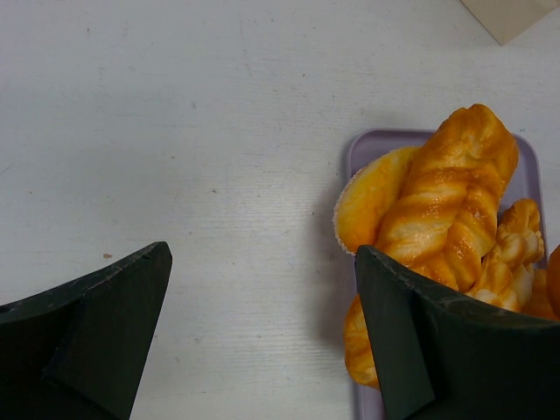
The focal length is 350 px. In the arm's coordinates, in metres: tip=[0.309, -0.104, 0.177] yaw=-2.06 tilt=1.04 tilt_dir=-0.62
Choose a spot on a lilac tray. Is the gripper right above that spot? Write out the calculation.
Lilac tray: pixel (372, 143)
Where the gripper would land: (227, 256)
Error right in the image ≈ 0.140 m
Error up in the image ≈ 0.113 m
Image right, in the arm's axes = (cos(yaw), sin(yaw)) = (cos(-2.06), sin(-2.06)) = (-0.470, -0.883)
Image up, in the arm's axes = (-sin(yaw), cos(yaw)) = (0.883, -0.470)
Move = error right × image right + error up × image up = 0.140 × (-0.470, -0.883) + 0.113 × (0.883, -0.470) = (0.034, -0.177) m
Goal = tip + move = (0.309, -0.104) + (0.034, -0.177) = (0.343, -0.281) m
Length of the move = √(0.034² + (-0.177)²) = 0.180 m
Lined up (within 0.02 m)? 0.180 ≥ 0.02, so no
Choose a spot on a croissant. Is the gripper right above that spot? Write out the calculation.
Croissant: pixel (504, 284)
Where the gripper would land: (227, 256)
Error right in the image ≈ 0.204 m
Error up in the image ≈ -0.021 m
Image right, in the arm's axes = (cos(yaw), sin(yaw)) = (cos(-2.06), sin(-2.06)) = (-0.470, -0.883)
Image up, in the arm's axes = (-sin(yaw), cos(yaw)) = (0.883, -0.470)
Move = error right × image right + error up × image up = 0.204 × (-0.470, -0.883) + (-0.021) × (0.883, -0.470) = (-0.114, -0.170) m
Goal = tip + move = (0.309, -0.104) + (-0.114, -0.170) = (0.195, -0.274) m
Length of the move = √((-0.114)² + (-0.170)²) = 0.205 m
Lined up (within 0.02 m)? 0.205 ≥ 0.02, so no
